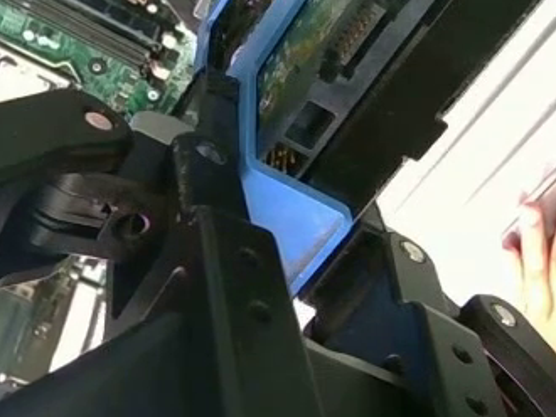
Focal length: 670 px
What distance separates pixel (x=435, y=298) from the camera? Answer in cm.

It's 12 cm away.

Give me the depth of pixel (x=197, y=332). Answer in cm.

Roughly 8 cm from the viewpoint.

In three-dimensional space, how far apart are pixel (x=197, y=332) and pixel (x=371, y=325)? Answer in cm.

Looks like 5 cm.

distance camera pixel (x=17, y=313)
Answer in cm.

45 cm or so.

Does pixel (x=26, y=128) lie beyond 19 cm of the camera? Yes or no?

no

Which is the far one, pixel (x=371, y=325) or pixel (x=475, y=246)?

Pixel (x=475, y=246), it's more distant.

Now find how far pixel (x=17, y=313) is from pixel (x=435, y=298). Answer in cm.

Roughly 39 cm.

